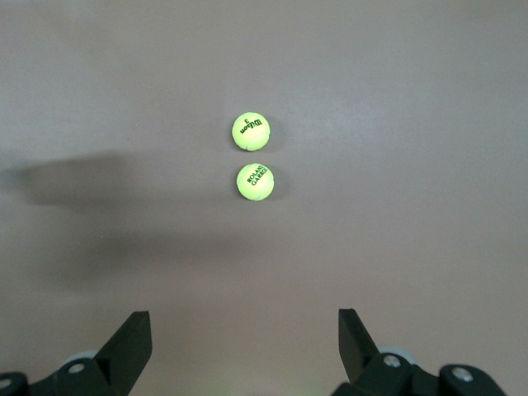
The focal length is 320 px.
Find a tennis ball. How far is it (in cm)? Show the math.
Location: (256, 183)
Edges: (255, 163), (255, 200)
Size in the image = 200 − 163 = 37 px
Actual size ≈ 6.6 cm
Distance = focal length × actual size ÷ size in the image = 320 × 6.6 ÷ 37 = 57.1 cm
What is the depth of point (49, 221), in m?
0.65
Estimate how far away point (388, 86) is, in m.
0.60
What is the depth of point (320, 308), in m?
0.67
